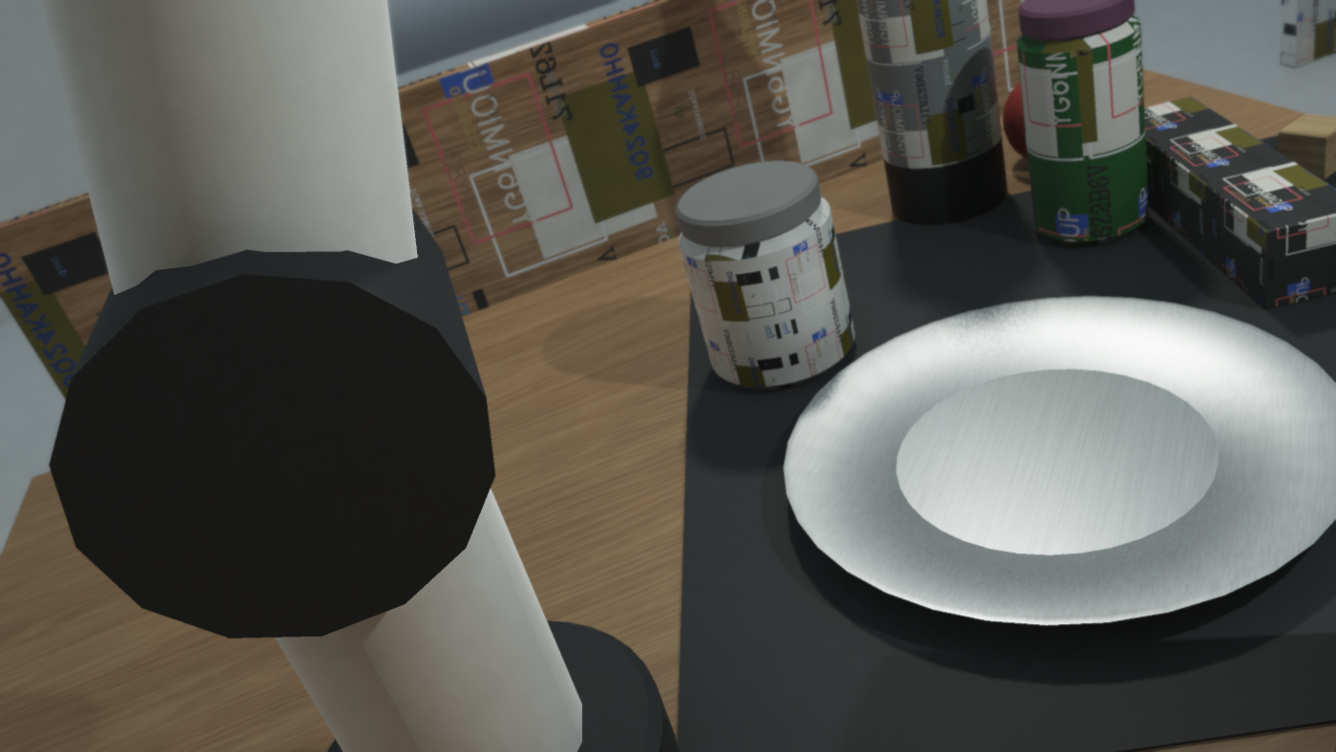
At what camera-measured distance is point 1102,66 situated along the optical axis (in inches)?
22.85

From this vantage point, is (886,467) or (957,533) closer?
(957,533)

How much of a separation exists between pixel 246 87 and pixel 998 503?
1.134 ft

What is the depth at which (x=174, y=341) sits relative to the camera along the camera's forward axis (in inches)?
9.44

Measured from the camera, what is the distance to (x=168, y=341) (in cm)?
23.9

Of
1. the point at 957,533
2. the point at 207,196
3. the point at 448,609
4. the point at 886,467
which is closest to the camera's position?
the point at 207,196

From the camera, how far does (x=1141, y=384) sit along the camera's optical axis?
0.511 metres

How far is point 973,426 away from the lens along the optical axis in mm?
517

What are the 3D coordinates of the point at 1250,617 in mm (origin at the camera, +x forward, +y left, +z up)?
(389, -205, -85)

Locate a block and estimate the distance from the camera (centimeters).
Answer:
(1310,143), 63.0 centimeters

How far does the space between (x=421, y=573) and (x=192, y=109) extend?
0.123m

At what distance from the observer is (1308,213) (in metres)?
0.525

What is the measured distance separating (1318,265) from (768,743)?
0.359 meters

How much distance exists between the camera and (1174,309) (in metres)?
0.535

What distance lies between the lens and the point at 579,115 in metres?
0.909

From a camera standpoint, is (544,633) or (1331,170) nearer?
(544,633)

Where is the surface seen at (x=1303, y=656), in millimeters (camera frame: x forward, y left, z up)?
(370, -213, -94)

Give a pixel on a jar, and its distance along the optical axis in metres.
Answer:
[1084,118], 0.596 metres

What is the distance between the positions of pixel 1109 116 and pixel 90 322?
74.6cm
